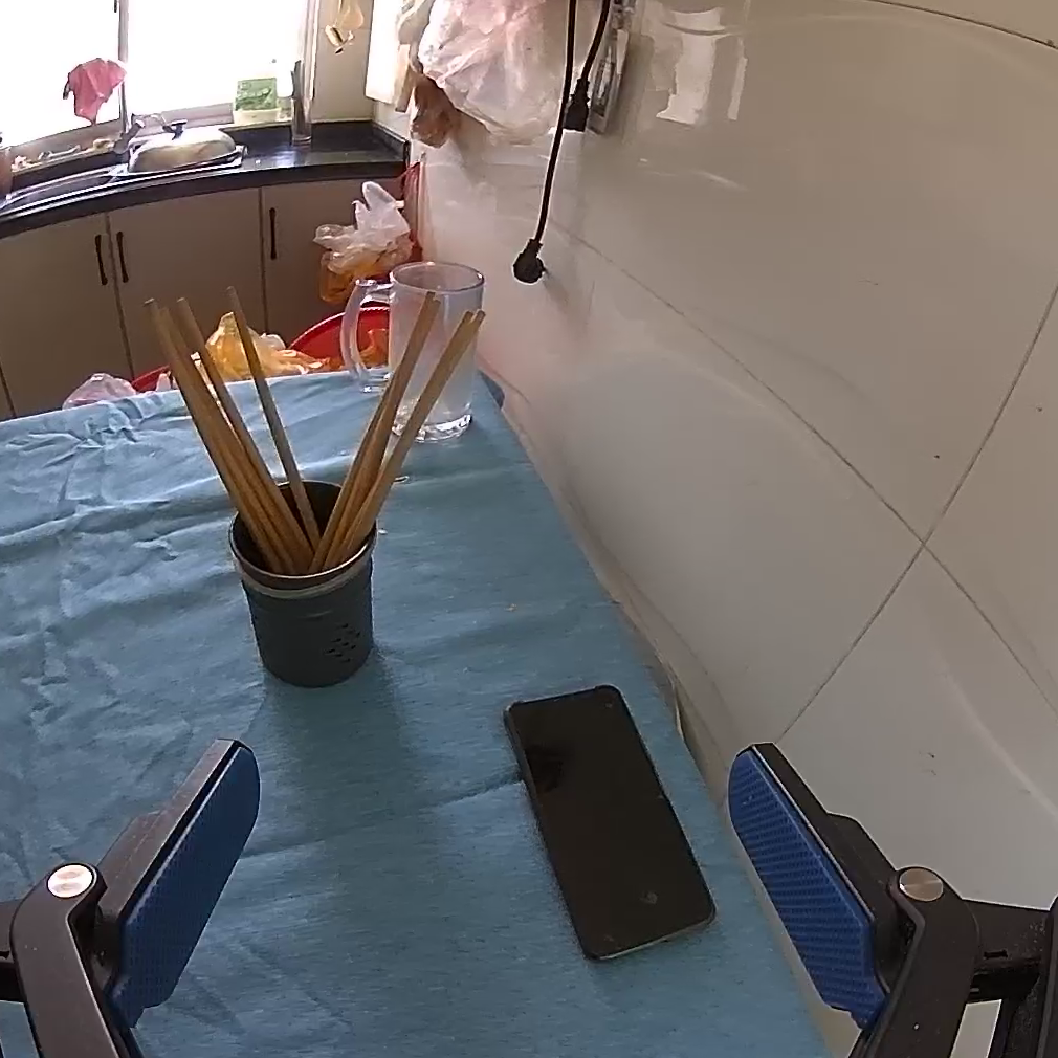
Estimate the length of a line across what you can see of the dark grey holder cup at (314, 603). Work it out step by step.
Real size: about 7.0 cm
Opposite edges: (248, 601), (371, 605)
Apparent size = sqrt((371 - 248)^2 + (605 - 601)^2) = 123 px
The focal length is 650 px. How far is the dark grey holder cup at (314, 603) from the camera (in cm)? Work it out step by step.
Distance = focal length * real size / apparent size = 650 * 7.0 / 123 = 37.0 cm
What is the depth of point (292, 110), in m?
1.44
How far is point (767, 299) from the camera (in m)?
0.40
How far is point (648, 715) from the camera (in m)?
0.40
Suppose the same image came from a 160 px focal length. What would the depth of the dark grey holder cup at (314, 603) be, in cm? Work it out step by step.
Distance = focal length * real size / apparent size = 160 * 7.0 / 123 = 9.1 cm
